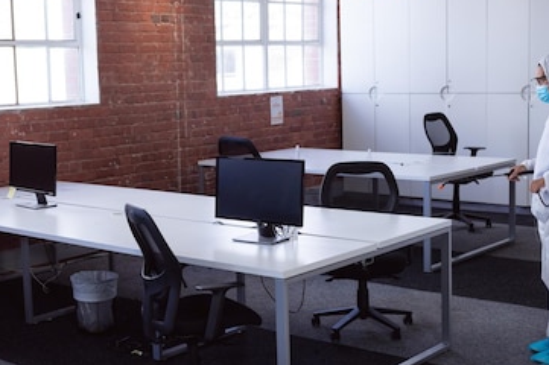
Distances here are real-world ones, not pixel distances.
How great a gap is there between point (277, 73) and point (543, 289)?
14.0ft

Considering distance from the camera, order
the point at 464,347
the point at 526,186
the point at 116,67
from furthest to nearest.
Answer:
the point at 526,186
the point at 116,67
the point at 464,347

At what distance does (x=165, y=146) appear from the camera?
770 centimetres

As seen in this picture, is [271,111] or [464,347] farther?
[271,111]

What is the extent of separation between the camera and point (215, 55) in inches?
323

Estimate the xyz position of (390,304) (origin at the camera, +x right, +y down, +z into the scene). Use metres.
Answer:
(0.74, 0.78, 5.67)

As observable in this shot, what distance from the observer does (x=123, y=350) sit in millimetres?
4821

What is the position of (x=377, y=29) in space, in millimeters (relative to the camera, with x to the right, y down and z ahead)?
(1115, -1654, 9552)

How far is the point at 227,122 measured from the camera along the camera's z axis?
8352mm

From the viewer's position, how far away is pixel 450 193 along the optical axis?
361 inches

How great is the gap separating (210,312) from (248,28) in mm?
5564

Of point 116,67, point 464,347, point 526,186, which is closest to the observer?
point 464,347

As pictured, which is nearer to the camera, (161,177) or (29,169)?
(29,169)

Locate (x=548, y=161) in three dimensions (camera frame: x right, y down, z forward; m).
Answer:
(1.37, -0.10, 4.50)

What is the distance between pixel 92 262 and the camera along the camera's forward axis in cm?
696

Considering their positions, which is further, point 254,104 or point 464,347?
point 254,104

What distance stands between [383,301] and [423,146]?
3903 mm

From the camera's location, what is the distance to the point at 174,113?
25.5 ft

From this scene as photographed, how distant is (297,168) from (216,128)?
165 inches

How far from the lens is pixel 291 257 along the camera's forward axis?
3.87 m

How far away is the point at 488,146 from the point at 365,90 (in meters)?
1.52

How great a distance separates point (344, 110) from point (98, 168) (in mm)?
3637

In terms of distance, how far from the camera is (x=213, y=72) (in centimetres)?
820
